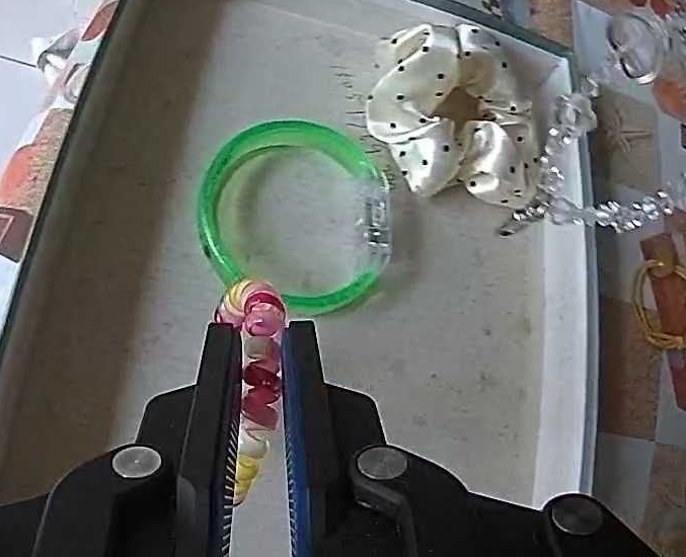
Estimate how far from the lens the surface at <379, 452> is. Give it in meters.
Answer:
The surface at <379, 452> appears at a camera distance of 0.089 m.
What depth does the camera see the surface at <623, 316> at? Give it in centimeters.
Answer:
The surface at <623, 316> appears at a camera distance of 29.0 cm.
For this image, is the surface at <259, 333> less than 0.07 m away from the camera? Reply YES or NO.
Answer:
NO
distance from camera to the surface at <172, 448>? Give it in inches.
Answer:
The range from the camera to the surface at <172, 448> is 3.6 in.
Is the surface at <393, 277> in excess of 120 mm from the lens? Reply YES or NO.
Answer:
YES
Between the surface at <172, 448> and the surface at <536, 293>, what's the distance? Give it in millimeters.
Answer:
The surface at <536, 293> lies at a distance from the surface at <172, 448> of about 215 mm.
